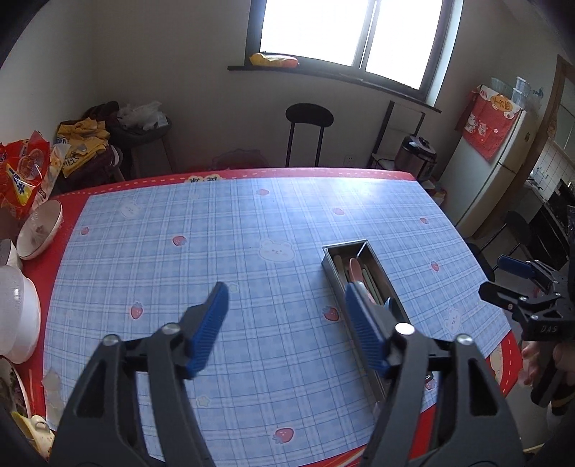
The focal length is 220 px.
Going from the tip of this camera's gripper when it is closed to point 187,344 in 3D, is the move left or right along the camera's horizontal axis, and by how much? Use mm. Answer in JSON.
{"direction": "left", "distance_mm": 35}

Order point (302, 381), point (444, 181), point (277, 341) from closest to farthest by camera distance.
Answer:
point (302, 381) → point (277, 341) → point (444, 181)

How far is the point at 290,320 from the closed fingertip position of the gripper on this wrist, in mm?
221

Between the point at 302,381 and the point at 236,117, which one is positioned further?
the point at 236,117

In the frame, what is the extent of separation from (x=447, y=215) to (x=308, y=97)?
1.58 m

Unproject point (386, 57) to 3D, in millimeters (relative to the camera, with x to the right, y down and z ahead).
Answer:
(693, -1207, 1067)

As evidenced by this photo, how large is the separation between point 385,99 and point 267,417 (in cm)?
164.0

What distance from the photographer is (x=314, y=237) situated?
44.9 centimetres

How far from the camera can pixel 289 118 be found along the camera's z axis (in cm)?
104.1

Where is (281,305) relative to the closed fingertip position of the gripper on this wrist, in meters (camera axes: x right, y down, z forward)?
(-0.008, 0.085, 0.210)

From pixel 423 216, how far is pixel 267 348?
54.8 cm

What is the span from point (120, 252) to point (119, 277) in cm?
5.9

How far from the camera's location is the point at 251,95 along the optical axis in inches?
40.00

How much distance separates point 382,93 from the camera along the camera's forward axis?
1.15m

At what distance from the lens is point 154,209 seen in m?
0.43

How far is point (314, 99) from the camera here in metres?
1.11

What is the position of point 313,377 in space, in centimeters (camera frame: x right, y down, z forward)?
(3.7, 21.2, 26.6)

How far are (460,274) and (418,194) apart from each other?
0.31 meters

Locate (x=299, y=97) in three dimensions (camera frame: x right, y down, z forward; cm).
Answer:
(6.7, -75.1, 108.6)

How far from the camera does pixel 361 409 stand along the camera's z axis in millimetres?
233

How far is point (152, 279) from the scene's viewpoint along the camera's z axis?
329 mm

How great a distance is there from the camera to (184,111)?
38.19 inches

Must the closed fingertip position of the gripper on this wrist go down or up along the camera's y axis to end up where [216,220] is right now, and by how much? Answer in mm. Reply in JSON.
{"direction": "up", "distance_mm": 56}

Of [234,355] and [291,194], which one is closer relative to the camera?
[234,355]

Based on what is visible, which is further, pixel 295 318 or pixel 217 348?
pixel 295 318

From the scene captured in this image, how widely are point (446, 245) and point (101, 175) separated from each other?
1122 mm

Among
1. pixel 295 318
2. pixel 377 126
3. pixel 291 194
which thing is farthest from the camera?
pixel 377 126
